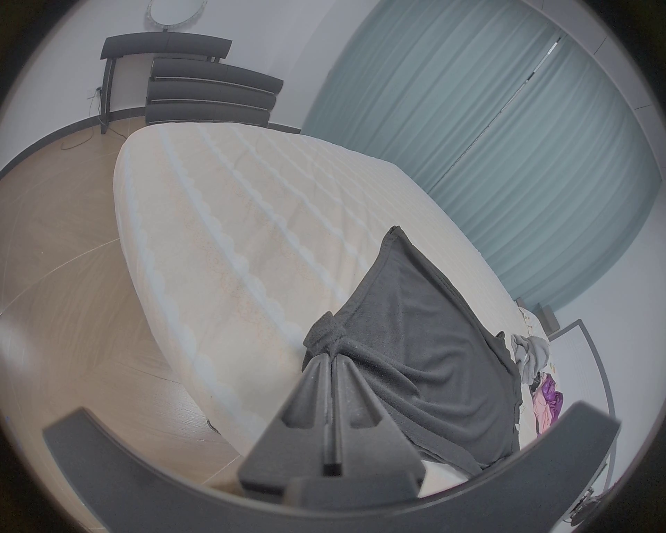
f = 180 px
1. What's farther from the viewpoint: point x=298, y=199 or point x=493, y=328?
point x=493, y=328
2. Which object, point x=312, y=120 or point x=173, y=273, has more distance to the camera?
point x=312, y=120
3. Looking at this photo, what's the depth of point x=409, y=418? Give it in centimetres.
13.9 centimetres
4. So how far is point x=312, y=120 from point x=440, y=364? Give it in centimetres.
245.7 centimetres
